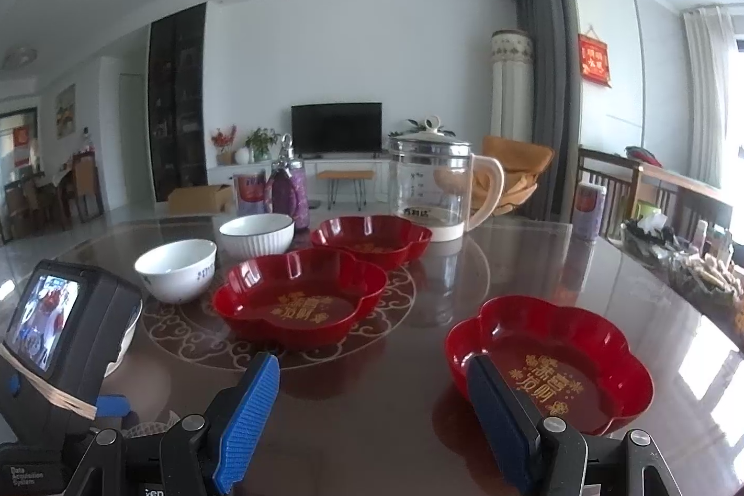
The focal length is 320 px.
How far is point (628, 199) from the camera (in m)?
1.46
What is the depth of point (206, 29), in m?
2.41
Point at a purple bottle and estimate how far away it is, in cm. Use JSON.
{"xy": [284, 192], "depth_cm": 56.5}
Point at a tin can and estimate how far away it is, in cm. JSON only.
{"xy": [589, 199], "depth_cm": 55.9}
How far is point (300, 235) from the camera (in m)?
0.59
